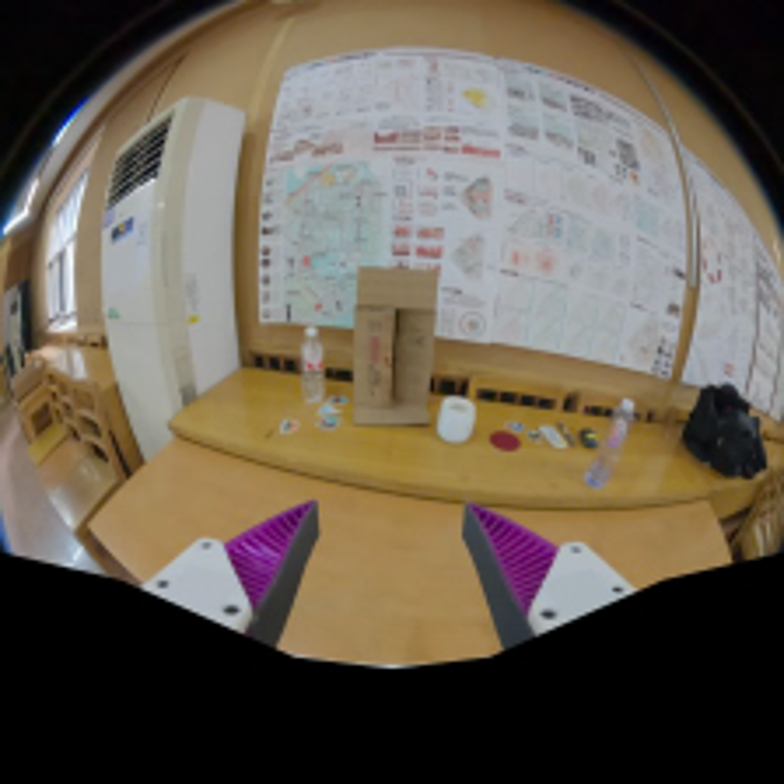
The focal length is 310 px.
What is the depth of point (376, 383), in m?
0.872
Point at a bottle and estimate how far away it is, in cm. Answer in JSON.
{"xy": [621, 421], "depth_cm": 52.9}
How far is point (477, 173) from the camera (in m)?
0.744
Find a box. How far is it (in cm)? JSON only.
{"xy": [397, 309], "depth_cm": 83.1}
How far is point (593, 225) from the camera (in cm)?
72.2
